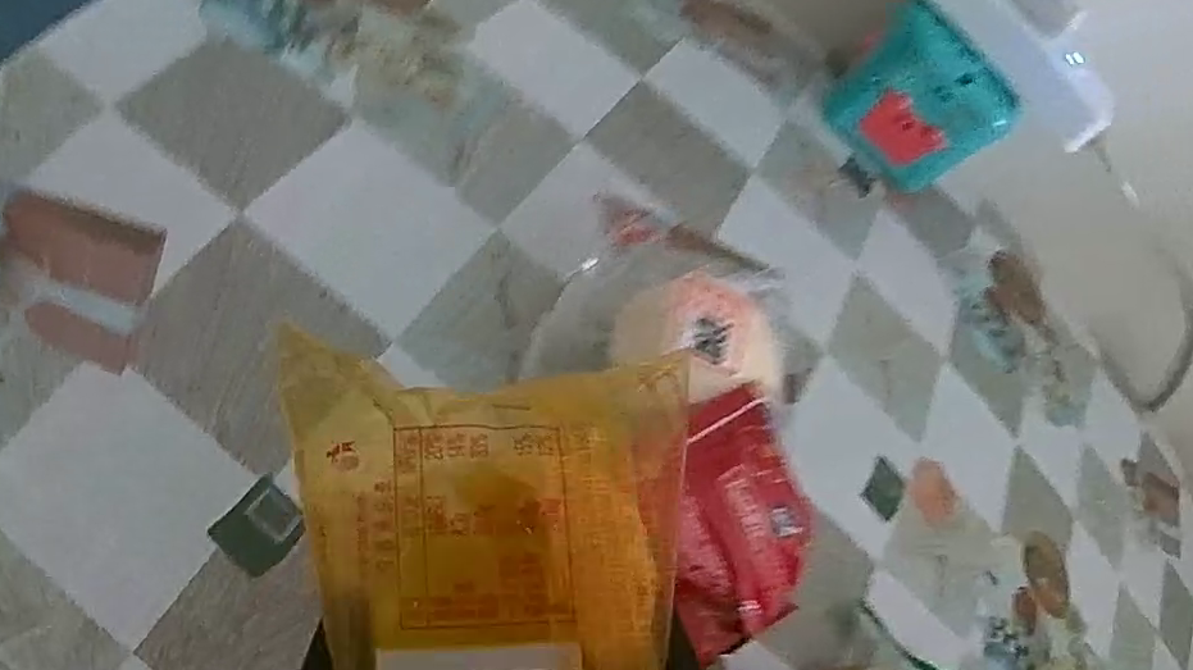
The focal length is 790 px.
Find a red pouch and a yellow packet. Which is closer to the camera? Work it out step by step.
Red pouch: at (741, 505), depth ≈ 21.9 cm
Yellow packet: at (492, 539), depth ≈ 9.6 cm
Depths: 9.6 < 21.9
Answer: yellow packet
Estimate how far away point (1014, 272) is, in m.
0.399
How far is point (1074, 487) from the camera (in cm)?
35.7
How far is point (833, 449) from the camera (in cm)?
29.5
